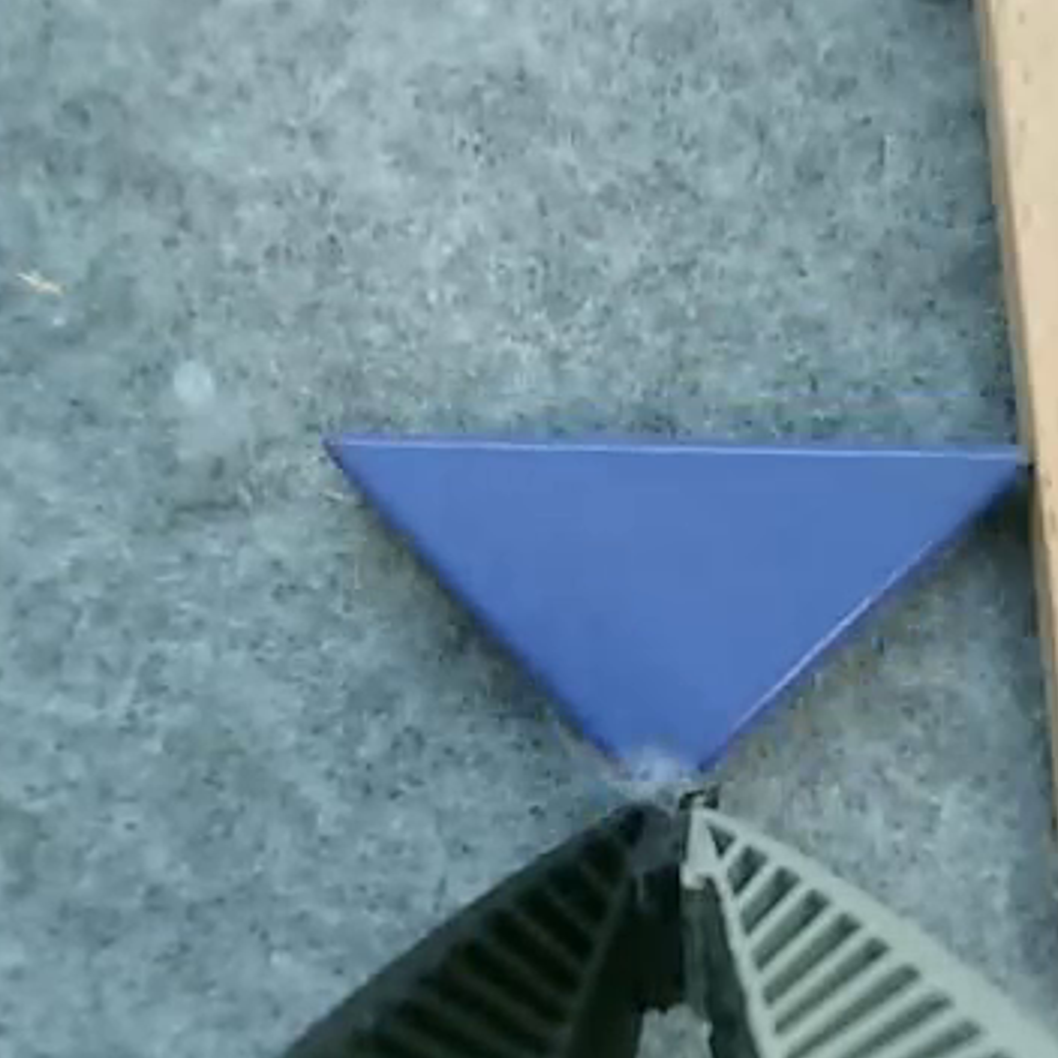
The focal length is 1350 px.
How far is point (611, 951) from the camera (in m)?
0.11
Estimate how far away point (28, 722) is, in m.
0.13
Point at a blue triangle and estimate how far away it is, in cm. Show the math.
Position in the image: (662, 578)
Edges: (670, 758), (676, 446)
Size in the image = sqrt((676 - 670)**2 + (758 - 446)**2) = 312 px
True size ~ 2.9 cm
Depth = focal length * true size / size in the image = 1350 * 2.9 / 312 = 12.5 cm
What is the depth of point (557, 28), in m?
0.13
